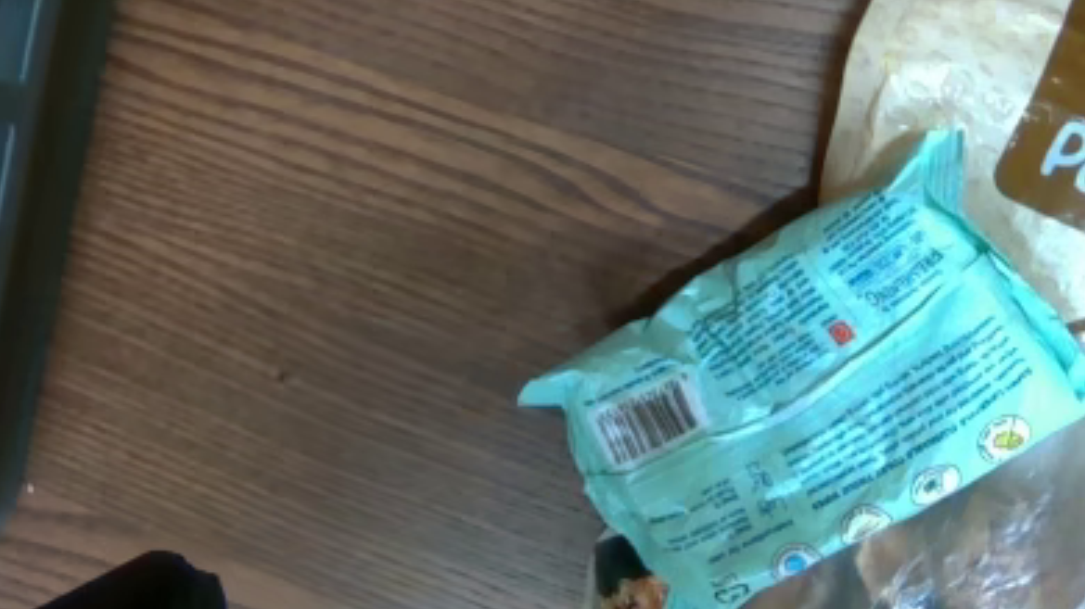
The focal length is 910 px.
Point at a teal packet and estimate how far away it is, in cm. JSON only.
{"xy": [852, 368], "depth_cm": 21.5}
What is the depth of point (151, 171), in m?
0.273
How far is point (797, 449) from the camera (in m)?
0.220
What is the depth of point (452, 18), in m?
0.256
